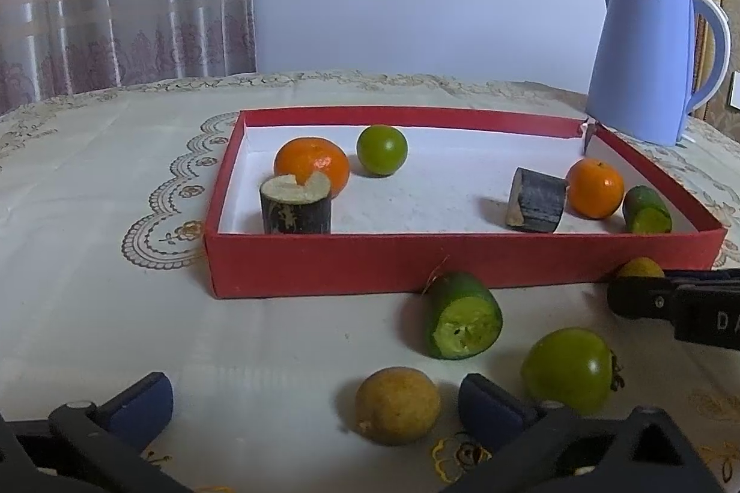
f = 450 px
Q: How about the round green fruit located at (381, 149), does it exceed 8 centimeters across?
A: No.
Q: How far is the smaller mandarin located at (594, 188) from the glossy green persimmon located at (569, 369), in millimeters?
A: 175 millimeters.
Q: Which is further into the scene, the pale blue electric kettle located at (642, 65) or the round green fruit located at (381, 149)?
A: The pale blue electric kettle.
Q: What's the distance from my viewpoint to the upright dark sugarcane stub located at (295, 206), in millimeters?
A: 198 millimeters.
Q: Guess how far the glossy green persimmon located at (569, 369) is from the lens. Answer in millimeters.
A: 129 millimeters.
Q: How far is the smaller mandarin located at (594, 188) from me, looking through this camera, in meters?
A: 0.247 meters.
